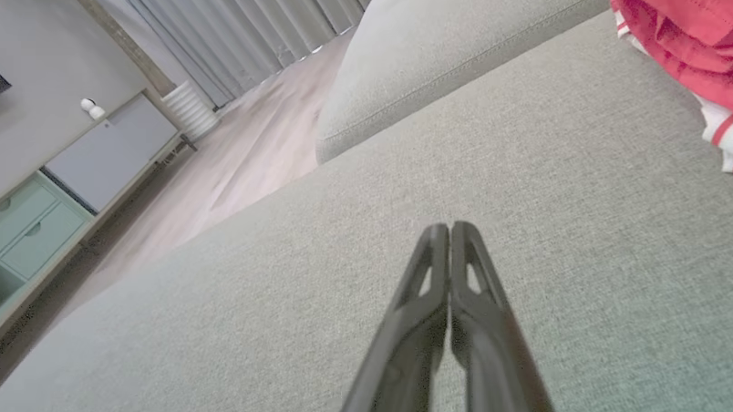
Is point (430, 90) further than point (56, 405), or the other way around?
point (430, 90)

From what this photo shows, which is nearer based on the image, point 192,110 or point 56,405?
point 56,405

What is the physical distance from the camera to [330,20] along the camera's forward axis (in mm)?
3720

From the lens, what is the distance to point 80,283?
7.503 ft

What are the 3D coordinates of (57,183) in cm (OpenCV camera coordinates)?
(-143.1, -10.6, 234.4)

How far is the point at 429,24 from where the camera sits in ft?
2.312

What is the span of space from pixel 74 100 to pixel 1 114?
0.465 m

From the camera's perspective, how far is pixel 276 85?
11.566 feet

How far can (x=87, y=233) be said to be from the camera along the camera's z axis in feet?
7.775

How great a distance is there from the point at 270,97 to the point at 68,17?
4.648 ft

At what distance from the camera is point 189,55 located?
4.056 metres

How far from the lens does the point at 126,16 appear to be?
12.532 feet

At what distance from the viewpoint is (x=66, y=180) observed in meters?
2.365

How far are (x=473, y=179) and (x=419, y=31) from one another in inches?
20.22

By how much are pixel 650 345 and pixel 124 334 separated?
41.5 cm

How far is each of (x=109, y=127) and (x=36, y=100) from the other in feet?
1.726

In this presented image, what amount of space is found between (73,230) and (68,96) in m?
1.174

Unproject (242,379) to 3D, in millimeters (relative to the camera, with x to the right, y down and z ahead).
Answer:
(-67, 96, 262)

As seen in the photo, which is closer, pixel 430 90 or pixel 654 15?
pixel 654 15

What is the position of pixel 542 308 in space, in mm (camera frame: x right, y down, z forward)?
(71, 42, 175)

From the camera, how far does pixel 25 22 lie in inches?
118.04

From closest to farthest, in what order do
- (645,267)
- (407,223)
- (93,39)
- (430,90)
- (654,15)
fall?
(645,267), (654,15), (407,223), (430,90), (93,39)

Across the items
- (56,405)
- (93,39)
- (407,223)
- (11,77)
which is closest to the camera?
(407,223)
